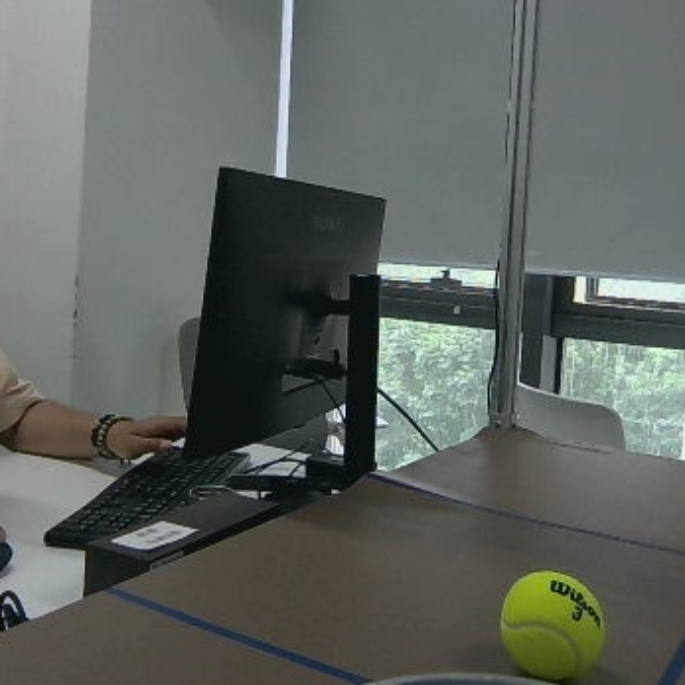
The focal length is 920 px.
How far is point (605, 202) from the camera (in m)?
2.565
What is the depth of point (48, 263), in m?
2.270
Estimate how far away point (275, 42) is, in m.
2.925
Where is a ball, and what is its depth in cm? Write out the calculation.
Position in the image: (551, 612)
Endpoints: (500, 625), (605, 625)
Size in pixels = 605 - 500 = 105 px
Actual size ~ 6.8 cm
Depth = focal length * actual size / size in pixels = 920 * 6.8 / 105 = 59.6 cm
